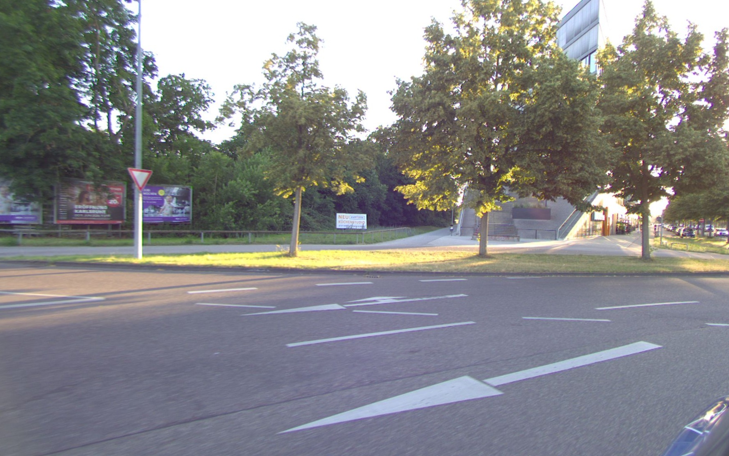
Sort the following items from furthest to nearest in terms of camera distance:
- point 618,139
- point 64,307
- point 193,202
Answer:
1. point 193,202
2. point 618,139
3. point 64,307

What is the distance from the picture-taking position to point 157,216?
28.3m

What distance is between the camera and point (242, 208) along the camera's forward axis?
30283mm

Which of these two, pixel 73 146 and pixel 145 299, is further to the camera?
pixel 73 146

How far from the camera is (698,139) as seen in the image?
54.3ft

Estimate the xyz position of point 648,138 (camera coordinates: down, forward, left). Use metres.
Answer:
(-4.02, 18.85, -13.25)

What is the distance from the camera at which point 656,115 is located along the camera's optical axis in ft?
59.5

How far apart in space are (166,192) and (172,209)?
4.10 ft

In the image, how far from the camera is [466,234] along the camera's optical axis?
41.8 meters

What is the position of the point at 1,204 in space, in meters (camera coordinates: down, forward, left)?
(-1.20, 22.25, 19.59)

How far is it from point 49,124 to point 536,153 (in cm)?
2550

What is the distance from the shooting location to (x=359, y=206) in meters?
63.3

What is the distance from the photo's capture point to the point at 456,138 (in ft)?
52.3

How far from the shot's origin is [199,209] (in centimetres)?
2940

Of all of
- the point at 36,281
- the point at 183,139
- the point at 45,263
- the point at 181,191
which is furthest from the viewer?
the point at 183,139

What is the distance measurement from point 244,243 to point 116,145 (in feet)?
35.3

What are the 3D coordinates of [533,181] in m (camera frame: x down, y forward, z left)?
(-1.84, 16.74, -6.95)

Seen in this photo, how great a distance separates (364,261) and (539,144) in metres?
8.23

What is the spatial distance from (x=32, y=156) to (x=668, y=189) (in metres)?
33.4

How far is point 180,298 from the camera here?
25.6 ft

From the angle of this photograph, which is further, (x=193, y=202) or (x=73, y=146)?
(x=193, y=202)

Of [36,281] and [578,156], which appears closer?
[36,281]

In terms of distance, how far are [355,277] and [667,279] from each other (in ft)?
30.9
